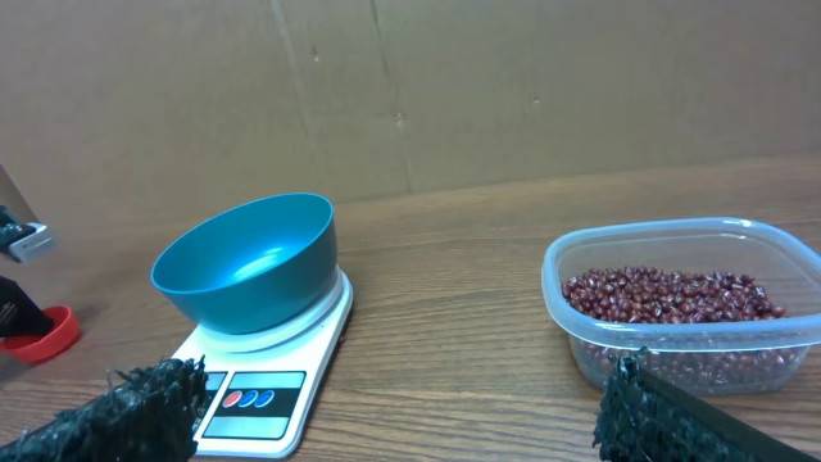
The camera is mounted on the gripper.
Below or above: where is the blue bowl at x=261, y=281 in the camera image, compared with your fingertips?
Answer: above
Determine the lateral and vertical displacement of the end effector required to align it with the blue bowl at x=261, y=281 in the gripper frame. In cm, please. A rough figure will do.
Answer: left 11 centimeters, down 10 centimeters
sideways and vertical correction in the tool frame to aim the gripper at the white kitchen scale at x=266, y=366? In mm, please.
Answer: left 117 millimeters, down 172 millimeters
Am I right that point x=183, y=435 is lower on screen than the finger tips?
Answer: yes
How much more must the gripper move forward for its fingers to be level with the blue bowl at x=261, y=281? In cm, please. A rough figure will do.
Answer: about 20 centimeters
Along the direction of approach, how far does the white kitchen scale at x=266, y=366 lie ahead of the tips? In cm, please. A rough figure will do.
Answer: about 19 centimeters
